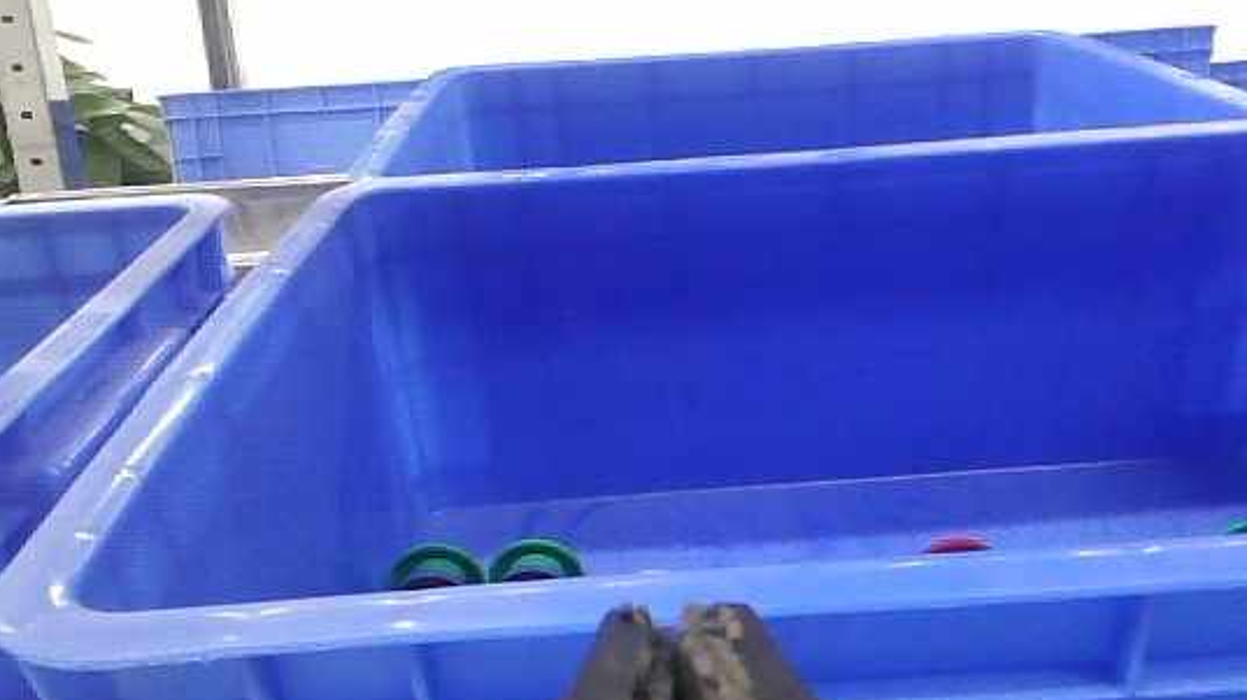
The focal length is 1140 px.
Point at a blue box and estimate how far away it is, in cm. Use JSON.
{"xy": [666, 108], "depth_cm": 79.4}
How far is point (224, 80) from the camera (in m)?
1.923
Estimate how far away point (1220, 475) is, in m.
0.538
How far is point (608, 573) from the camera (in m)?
0.492
